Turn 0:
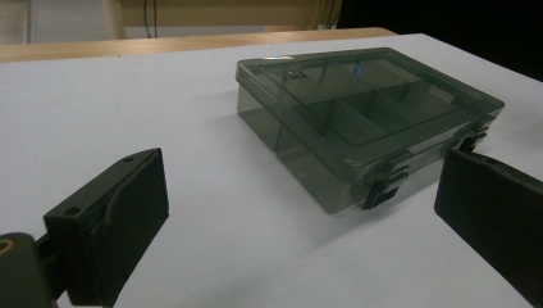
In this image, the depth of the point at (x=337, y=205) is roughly 17.2 centimeters.
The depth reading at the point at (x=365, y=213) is 18.3 centimeters.
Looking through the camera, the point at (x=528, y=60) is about 88.8 centimeters away.
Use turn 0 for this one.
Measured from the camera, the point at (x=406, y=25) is 122.9 centimeters away.
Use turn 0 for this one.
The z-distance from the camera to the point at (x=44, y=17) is 207.1 centimeters.
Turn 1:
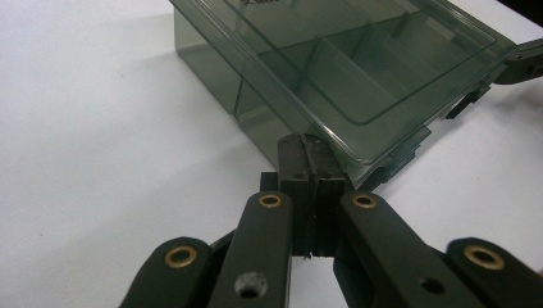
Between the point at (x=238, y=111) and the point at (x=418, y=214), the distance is 10.9 centimeters.
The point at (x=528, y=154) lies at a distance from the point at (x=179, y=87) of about 25.5 centimeters.
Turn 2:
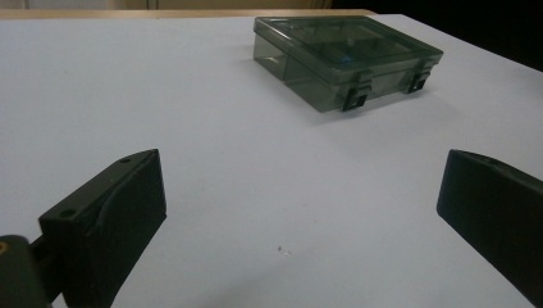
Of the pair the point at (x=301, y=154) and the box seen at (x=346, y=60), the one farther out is the box seen at (x=346, y=60).
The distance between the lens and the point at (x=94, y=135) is 19.4 centimeters.
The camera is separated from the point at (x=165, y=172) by 18.1 centimeters.
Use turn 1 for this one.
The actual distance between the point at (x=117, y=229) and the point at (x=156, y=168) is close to 2.9 centimeters.
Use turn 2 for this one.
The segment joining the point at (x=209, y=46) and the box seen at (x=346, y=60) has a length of 17.4 centimeters.
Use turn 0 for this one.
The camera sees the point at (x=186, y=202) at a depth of 16.7 centimeters.
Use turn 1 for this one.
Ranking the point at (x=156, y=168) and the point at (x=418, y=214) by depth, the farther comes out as the point at (x=418, y=214).
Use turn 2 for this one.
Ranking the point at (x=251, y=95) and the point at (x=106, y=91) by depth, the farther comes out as the point at (x=251, y=95).
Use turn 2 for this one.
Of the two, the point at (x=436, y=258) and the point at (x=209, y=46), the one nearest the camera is the point at (x=436, y=258).
